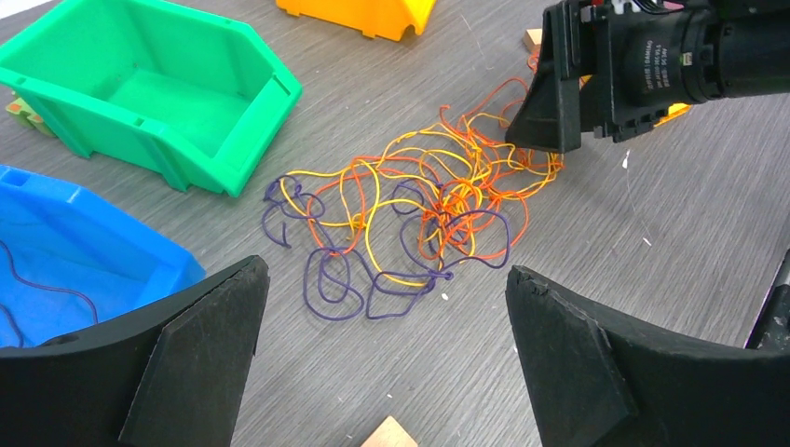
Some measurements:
Tell me: right or left, which way does the blue bin @ (88,265) have to move to be centred across the width of the photo? -> right
would the gripper's fingertips end up beyond the green bin @ (152,79) after going 50 cm forward? Yes or no? -> yes
Picture-wise, is the green bin @ (152,79) up or down from the blue bin @ (88,265)? -> up
Can you tell if your hand is to the left of the green bin @ (152,79)? Yes or no? -> no
Does moving the gripper forward 4 cm result in the fingertips stopping short of the blue bin @ (88,265)? Yes or no? -> yes
